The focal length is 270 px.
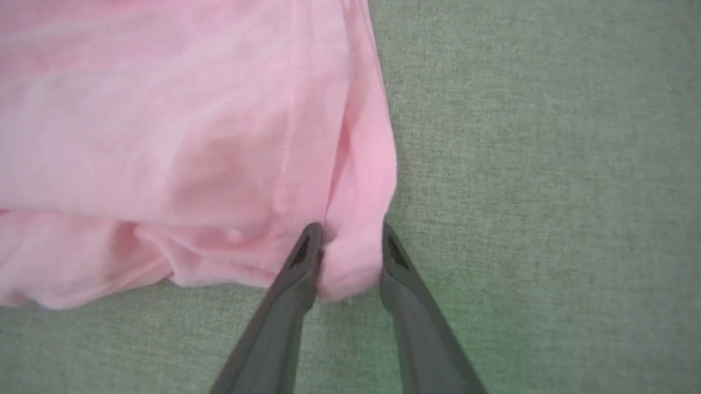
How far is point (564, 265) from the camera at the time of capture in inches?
3.86

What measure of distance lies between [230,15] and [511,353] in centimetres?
17.3

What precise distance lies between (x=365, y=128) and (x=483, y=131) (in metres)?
0.047

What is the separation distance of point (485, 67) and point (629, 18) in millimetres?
87

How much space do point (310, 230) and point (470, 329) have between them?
0.219ft

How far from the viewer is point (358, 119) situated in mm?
105

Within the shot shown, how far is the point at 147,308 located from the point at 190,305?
16 millimetres

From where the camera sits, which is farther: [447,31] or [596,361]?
[447,31]

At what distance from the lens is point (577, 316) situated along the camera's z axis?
0.313 feet

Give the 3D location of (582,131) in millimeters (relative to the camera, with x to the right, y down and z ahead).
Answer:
(96, -26, 108)

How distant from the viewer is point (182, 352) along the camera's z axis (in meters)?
0.095

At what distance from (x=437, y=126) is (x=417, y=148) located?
0.042 feet

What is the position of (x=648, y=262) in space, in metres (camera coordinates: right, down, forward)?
(0.116, 0.026, 0.098)

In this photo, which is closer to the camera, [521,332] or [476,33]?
[521,332]

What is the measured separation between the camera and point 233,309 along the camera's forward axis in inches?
3.80

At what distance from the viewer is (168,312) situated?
9.7cm

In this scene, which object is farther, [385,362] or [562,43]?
[562,43]

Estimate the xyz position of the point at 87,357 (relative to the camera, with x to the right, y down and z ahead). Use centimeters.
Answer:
(-9.8, 6.1, 9.6)

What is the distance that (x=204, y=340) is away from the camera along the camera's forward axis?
0.096 m

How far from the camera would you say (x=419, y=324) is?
2.40 inches

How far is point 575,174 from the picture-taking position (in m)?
0.104
